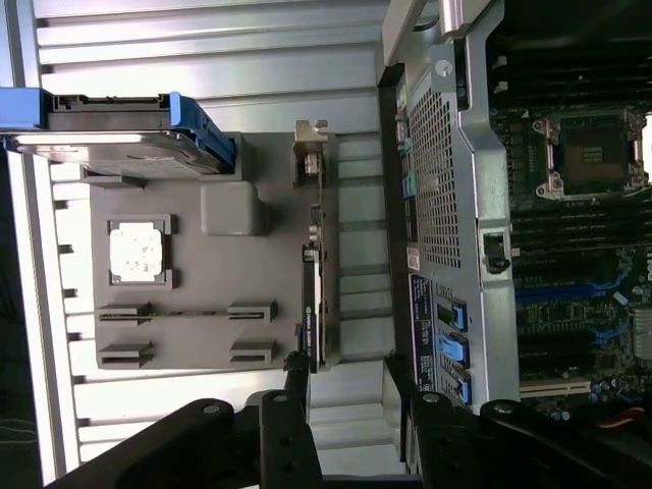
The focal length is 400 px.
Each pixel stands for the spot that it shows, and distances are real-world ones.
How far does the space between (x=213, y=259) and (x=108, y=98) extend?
0.575 feet

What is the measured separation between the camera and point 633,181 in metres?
0.340

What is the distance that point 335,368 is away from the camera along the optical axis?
367 mm

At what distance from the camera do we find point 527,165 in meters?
0.340

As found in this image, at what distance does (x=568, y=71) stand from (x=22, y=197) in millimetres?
489

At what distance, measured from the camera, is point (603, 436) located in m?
0.334

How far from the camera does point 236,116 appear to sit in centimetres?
35.7

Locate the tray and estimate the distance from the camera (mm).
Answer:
(205, 276), 355 mm

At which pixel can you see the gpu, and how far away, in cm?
(314, 295), 28.2 cm

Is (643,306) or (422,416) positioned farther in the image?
(643,306)

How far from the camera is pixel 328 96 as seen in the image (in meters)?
0.356

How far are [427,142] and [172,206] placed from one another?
0.222 meters

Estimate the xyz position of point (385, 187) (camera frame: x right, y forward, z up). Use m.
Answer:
(0.052, 0.344, 0.053)

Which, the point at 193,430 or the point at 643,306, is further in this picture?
the point at 643,306

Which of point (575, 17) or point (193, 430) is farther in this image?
point (575, 17)

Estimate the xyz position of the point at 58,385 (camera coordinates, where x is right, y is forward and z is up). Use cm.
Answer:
(-24.5, 36.5, -12.5)

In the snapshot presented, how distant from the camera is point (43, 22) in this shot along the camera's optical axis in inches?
13.88

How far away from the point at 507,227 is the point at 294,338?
0.220 metres

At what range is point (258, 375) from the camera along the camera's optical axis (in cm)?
36.6
